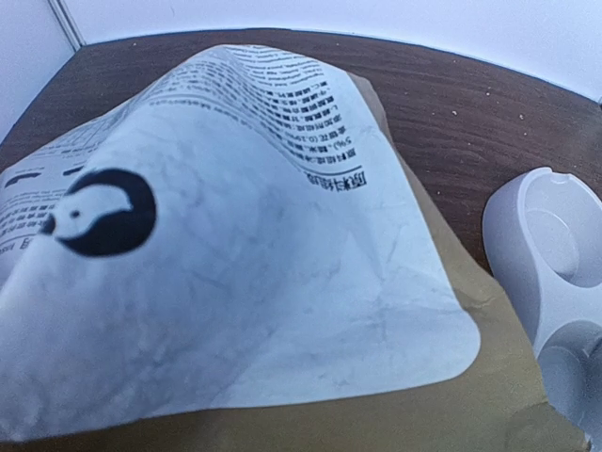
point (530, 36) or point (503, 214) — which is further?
point (530, 36)

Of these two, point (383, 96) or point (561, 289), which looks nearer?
point (561, 289)

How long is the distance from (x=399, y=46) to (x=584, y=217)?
0.37 meters

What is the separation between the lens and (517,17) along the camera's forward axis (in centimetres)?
36.1

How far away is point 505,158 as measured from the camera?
328mm

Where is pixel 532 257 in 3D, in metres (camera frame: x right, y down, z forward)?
(0.187, 0.028, 0.217)

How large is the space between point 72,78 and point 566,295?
0.82 metres

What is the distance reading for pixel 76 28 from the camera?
20.93 inches

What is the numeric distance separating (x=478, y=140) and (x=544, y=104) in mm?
185

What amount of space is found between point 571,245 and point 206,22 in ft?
2.23

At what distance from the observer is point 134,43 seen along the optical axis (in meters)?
0.51

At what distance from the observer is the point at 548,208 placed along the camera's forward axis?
11.04 inches

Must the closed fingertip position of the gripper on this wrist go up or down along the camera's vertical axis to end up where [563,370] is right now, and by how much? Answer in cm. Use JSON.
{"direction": "down", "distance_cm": 8.1}

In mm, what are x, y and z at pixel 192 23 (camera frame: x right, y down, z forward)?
(-222, -394, 513)

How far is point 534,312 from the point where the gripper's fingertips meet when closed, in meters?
0.21

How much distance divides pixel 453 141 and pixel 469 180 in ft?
0.18

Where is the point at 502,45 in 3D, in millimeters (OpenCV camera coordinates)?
(340, -308, 418)

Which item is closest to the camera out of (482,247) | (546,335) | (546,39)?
(546,335)

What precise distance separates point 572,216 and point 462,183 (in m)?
0.14

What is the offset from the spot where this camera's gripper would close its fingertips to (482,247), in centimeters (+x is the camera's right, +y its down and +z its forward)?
(17.0, -3.2, 18.7)

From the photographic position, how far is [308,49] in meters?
0.44

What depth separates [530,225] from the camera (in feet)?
0.91

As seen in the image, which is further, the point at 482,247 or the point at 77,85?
the point at 77,85

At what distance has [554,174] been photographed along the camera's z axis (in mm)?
263

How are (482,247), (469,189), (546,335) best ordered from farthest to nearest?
1. (469,189)
2. (482,247)
3. (546,335)

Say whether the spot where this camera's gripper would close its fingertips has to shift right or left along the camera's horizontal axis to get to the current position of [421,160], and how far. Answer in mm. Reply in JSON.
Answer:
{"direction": "right", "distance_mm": 125}

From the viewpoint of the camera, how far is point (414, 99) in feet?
1.24
